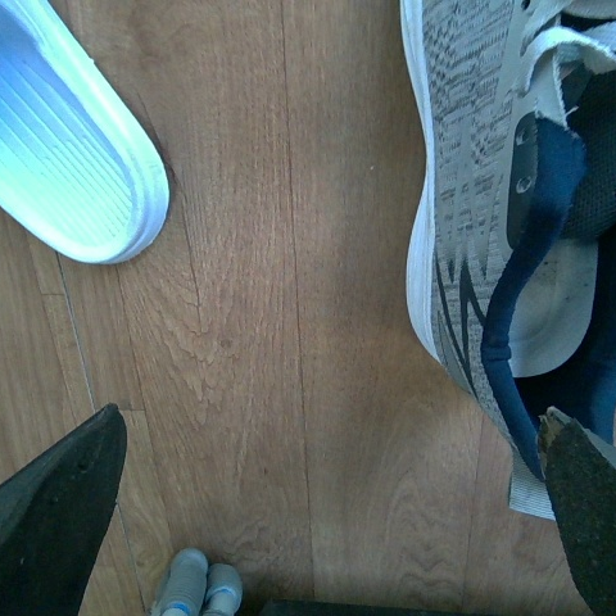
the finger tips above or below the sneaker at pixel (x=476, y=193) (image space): below
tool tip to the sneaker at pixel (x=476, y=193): 11.0 cm
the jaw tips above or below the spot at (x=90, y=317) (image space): below
